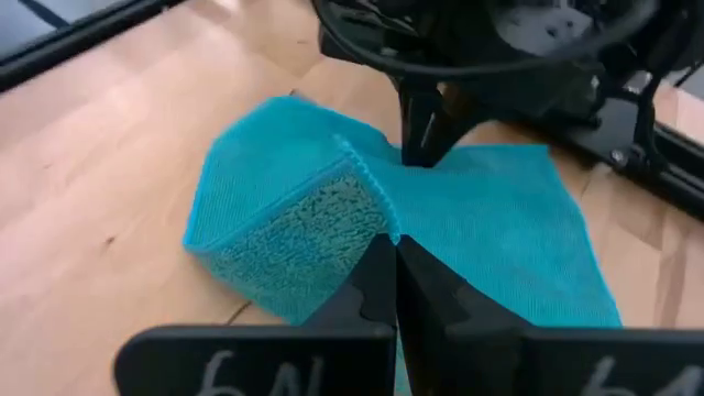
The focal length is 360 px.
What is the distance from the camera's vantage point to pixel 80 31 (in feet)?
0.928

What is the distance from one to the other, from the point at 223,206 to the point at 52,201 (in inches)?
4.09

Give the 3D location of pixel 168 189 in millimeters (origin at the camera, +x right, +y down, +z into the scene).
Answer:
(-122, -6, 238)

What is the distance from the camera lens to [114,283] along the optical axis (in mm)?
203

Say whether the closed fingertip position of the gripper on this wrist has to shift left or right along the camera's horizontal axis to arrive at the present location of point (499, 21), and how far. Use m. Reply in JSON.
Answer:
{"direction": "right", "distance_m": 0.058}

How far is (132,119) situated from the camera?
0.258m

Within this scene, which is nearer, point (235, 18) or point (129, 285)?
point (129, 285)

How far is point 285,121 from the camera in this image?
266mm

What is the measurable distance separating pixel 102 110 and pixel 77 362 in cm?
17.1

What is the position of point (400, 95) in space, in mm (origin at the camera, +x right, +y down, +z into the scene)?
(34, -71, 246)

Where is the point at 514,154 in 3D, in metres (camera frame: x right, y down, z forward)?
(0.137, -0.038, 0.302)

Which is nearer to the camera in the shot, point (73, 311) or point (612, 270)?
point (73, 311)

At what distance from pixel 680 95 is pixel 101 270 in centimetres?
56.9

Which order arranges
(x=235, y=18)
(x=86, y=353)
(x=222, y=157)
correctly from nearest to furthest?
(x=86, y=353)
(x=222, y=157)
(x=235, y=18)

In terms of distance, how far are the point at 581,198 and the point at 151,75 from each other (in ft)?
1.203

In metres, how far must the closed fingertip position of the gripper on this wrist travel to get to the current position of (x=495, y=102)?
0.125

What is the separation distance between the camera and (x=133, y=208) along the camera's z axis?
226 millimetres

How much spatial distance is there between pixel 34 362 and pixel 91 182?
0.349ft

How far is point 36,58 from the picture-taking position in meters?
0.261

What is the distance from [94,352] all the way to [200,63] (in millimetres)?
225

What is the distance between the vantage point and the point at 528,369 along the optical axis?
3.6cm

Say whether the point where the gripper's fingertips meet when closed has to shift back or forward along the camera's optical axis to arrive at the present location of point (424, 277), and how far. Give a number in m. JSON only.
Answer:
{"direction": "back", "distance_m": 0.032}

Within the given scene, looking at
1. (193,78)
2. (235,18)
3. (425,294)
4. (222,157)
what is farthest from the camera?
(235,18)

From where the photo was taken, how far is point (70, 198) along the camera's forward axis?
0.221 m

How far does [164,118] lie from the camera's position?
0.264m

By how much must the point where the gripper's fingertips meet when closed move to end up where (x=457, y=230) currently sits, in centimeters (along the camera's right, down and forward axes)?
(6.2, 0.3, 14.0)

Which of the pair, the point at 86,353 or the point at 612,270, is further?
the point at 612,270
